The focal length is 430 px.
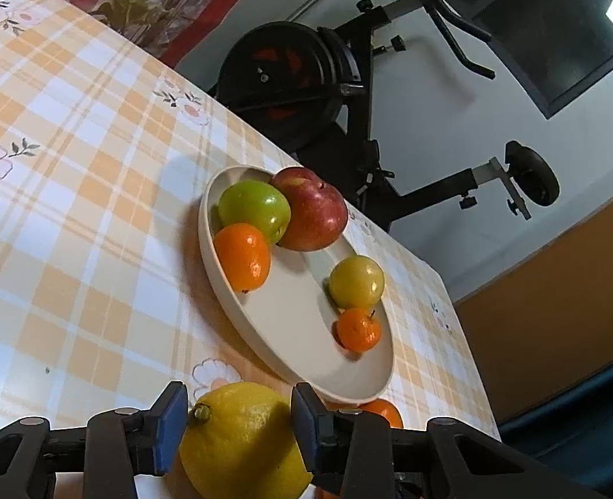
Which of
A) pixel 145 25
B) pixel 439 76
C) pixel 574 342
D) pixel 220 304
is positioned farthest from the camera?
pixel 439 76

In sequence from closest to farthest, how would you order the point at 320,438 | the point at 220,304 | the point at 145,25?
1. the point at 320,438
2. the point at 220,304
3. the point at 145,25

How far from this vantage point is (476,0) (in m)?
1.419

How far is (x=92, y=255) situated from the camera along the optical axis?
199 millimetres

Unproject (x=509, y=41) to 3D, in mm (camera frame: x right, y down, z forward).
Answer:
(807, -804, 1397)

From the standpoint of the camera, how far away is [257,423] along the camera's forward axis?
14.1cm

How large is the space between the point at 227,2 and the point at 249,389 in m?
0.977

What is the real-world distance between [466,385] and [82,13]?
0.631 meters

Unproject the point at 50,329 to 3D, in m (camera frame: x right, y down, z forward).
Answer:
(-0.108, 0.033, 0.157)

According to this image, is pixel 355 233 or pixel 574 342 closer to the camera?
pixel 355 233

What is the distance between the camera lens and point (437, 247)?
59.70 inches

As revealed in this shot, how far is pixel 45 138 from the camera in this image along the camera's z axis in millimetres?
216

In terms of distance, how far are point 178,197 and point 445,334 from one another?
43.1cm

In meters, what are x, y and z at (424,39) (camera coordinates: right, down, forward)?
(0.458, -0.775, 1.425)

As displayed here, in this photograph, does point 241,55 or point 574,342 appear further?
point 241,55

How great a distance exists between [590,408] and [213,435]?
1007 mm

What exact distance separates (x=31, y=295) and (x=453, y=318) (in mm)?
622

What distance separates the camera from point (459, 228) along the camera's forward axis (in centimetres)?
147.5

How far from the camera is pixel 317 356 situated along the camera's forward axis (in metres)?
0.296

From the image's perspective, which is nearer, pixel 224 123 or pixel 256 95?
pixel 224 123

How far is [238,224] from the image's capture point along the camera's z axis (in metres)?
0.255

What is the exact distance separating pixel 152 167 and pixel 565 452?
839 mm

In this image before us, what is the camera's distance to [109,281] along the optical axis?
0.198 metres
